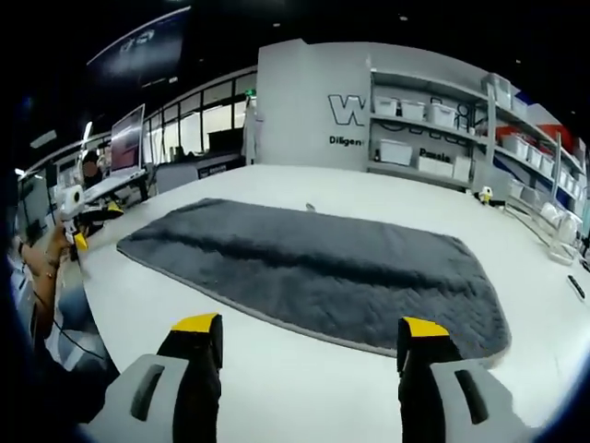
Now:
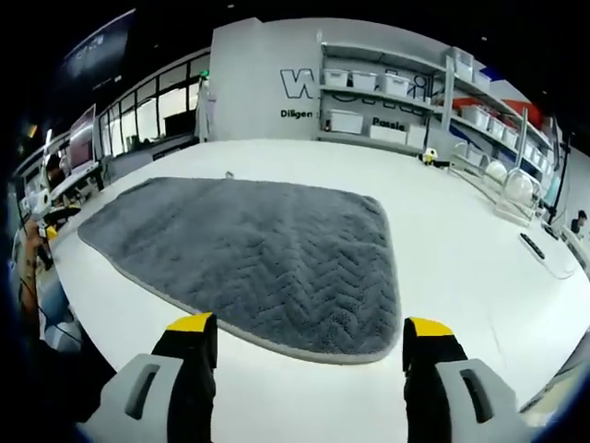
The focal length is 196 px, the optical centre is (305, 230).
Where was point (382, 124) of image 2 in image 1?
[428, 155]
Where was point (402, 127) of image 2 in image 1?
[448, 159]
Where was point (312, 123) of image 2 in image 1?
[362, 152]
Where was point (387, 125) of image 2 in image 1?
[434, 156]
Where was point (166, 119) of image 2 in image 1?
[210, 134]
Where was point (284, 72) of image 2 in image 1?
[332, 97]
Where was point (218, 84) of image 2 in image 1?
[265, 105]
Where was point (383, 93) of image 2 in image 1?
[431, 124]
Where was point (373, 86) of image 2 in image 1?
[421, 116]
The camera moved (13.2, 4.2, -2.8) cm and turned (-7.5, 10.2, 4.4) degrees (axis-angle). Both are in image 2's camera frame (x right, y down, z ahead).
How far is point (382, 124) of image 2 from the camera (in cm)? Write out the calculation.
Same point in image 1: (428, 155)
Lens distortion: too large to triangulate
Estimated depth ≈ 226.4 cm
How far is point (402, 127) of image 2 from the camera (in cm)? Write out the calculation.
Same point in image 1: (448, 159)
Lens distortion: too large to triangulate
Estimated depth ≈ 221.4 cm
